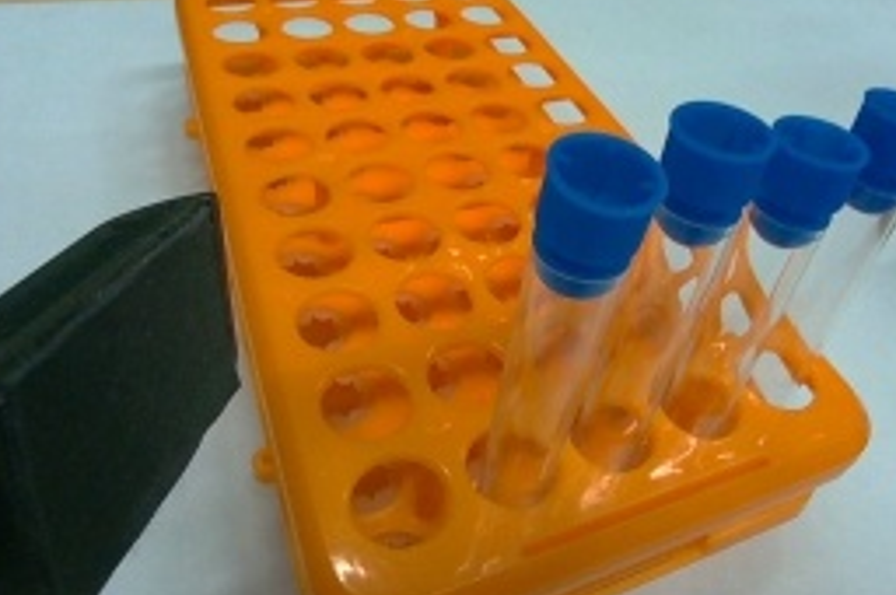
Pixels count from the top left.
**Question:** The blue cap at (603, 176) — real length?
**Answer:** 0.9 inches

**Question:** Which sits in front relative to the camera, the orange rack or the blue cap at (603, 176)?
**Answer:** the blue cap

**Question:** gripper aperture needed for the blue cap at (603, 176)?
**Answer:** 0.5 inches

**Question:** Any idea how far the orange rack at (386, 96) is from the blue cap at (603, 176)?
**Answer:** 5.9 inches

